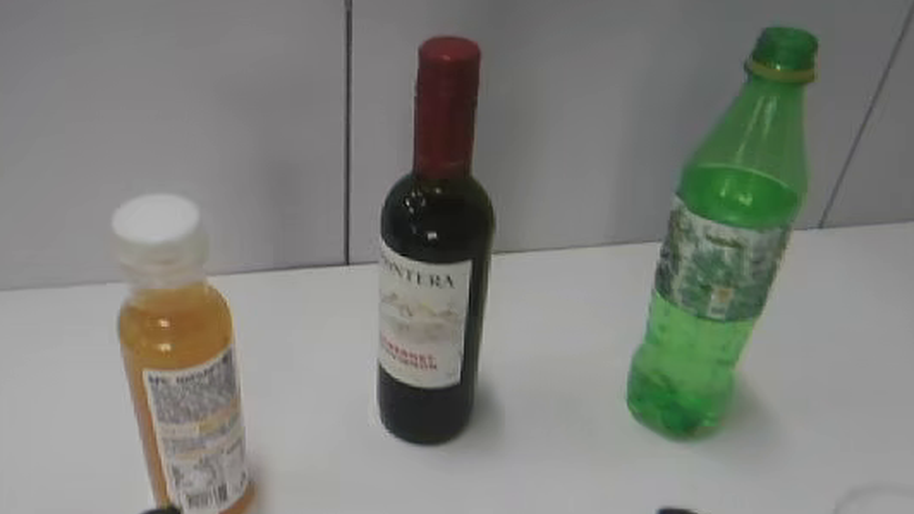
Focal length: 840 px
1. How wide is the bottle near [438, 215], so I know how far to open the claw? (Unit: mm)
54 mm
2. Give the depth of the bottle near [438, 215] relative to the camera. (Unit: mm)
405 mm
